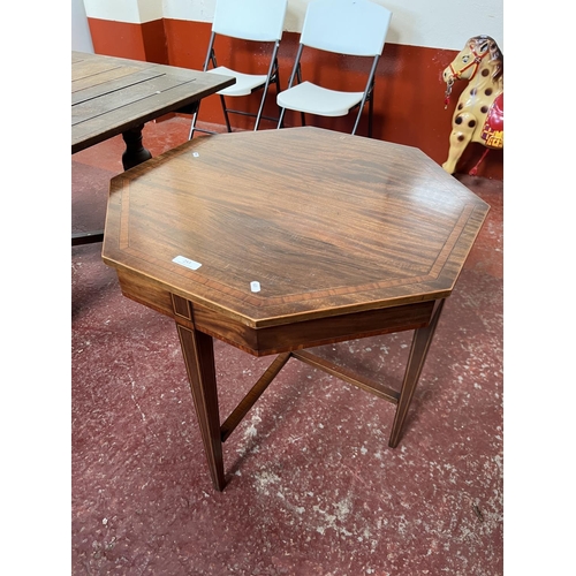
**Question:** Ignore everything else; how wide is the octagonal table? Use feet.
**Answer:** 2.5 feet

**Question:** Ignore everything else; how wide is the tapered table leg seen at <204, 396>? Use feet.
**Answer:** 0.2 feet

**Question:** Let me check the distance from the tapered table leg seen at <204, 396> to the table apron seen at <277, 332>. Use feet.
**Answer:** 1.0 feet

